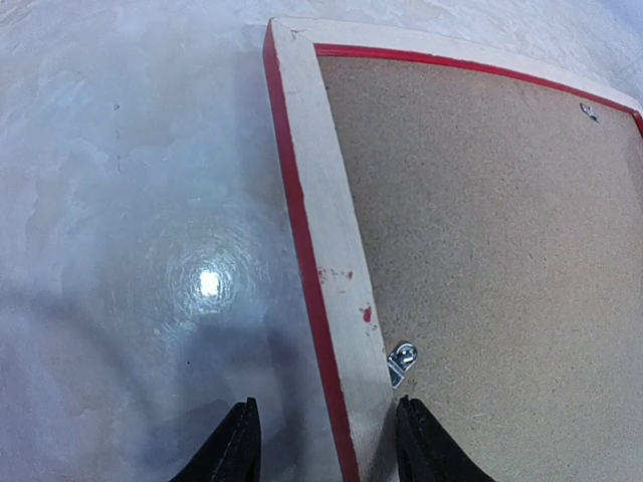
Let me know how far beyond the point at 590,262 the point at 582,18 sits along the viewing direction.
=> By about 0.12 m.
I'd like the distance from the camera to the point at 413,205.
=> I'd say 0.13 m.
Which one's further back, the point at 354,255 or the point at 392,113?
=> I'd go with the point at 392,113.
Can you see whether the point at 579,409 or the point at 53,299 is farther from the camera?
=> The point at 579,409.
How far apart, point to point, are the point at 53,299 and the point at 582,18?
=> It's about 0.51 m.
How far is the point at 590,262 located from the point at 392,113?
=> It comes to 0.13 m.
